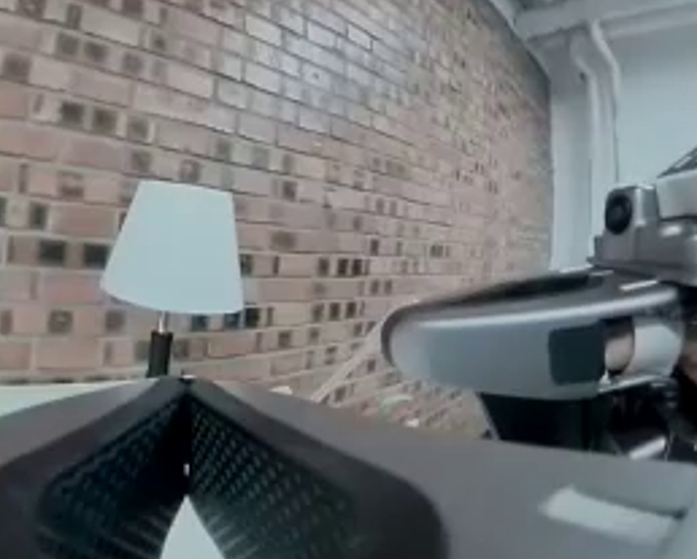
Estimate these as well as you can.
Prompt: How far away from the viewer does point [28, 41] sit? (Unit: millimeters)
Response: 430

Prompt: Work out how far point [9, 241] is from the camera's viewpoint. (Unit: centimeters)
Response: 48.2

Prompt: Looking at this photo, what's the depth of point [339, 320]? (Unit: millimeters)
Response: 1173

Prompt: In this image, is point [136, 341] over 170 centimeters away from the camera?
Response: No.

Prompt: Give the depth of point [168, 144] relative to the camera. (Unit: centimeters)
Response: 68.0

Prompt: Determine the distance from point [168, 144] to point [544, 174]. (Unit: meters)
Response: 2.873

